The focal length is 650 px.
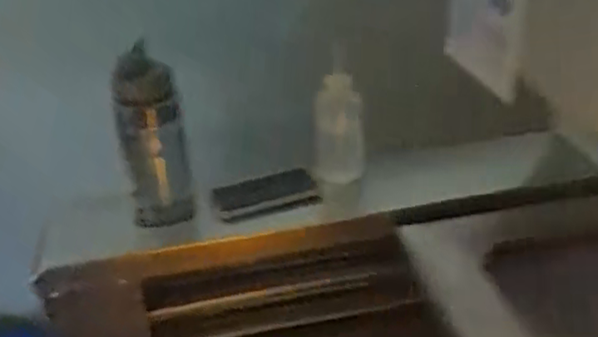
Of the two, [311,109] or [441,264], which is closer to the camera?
[441,264]

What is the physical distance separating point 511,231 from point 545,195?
0.08m

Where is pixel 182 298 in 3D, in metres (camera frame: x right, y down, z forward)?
(-0.173, 0.192, 0.974)

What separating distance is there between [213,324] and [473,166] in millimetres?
562

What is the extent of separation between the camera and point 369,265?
39.11 inches

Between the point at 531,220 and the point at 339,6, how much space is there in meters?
0.46

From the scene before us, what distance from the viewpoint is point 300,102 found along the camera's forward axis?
1.09m

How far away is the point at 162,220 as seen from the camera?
95.4 cm

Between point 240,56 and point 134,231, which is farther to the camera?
point 240,56

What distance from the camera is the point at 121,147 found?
918mm

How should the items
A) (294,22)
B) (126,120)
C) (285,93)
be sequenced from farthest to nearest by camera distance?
(285,93) → (294,22) → (126,120)

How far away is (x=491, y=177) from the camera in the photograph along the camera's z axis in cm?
122.4

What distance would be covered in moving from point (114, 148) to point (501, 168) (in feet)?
2.25

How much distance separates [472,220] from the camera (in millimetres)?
1038

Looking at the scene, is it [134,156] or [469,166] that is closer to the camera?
[134,156]

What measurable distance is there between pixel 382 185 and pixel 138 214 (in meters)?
0.52

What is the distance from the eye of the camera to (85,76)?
0.89m

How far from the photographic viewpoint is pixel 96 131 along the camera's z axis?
0.92 meters

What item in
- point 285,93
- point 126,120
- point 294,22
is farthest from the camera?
point 285,93

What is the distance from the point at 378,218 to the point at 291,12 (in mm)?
348

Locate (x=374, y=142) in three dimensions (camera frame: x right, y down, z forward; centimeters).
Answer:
(14.3, -4.9, 123.4)

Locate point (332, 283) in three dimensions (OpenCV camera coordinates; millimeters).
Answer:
(52, 178, 1016)

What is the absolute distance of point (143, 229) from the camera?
37.70 inches
